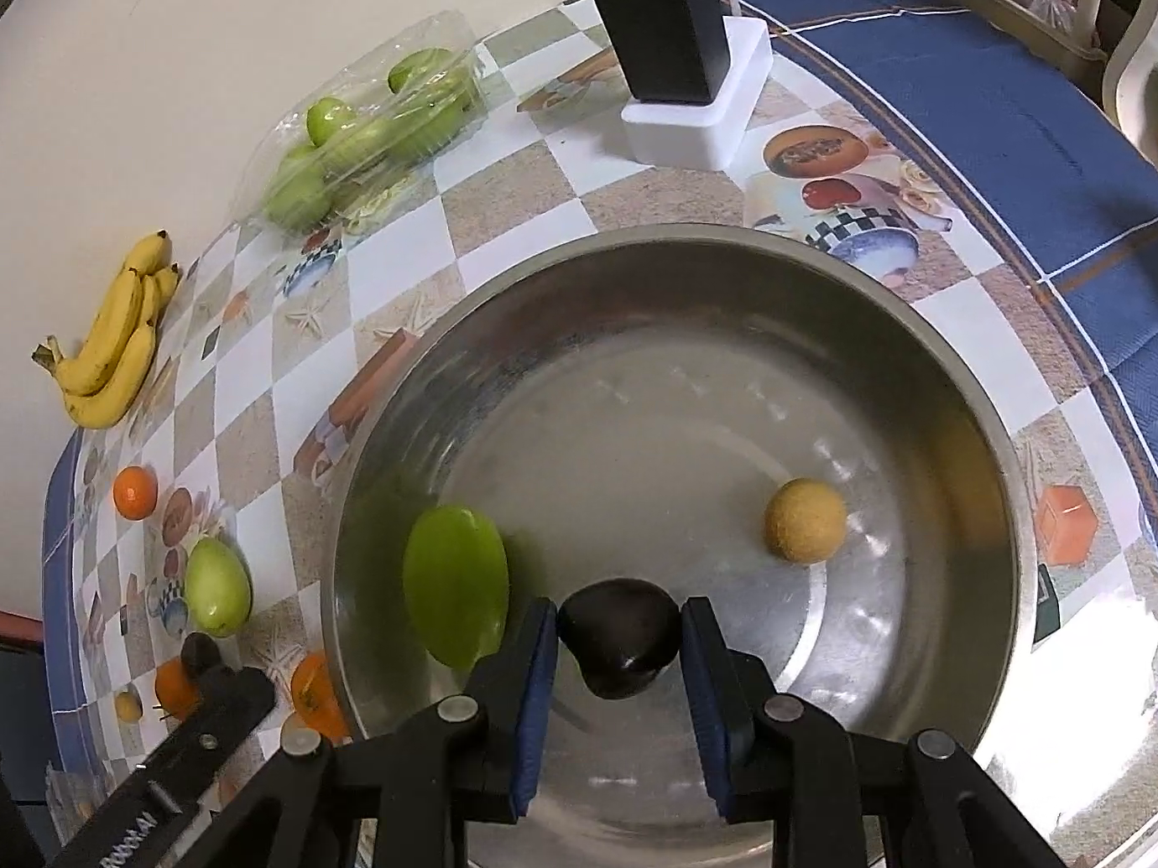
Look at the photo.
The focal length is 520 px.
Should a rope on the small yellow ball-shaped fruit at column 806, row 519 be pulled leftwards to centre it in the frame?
yes

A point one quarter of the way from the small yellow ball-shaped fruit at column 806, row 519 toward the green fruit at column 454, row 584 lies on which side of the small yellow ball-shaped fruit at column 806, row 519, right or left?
left

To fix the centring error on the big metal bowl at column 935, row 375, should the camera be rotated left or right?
right

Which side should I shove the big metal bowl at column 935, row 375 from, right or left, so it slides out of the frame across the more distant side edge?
right

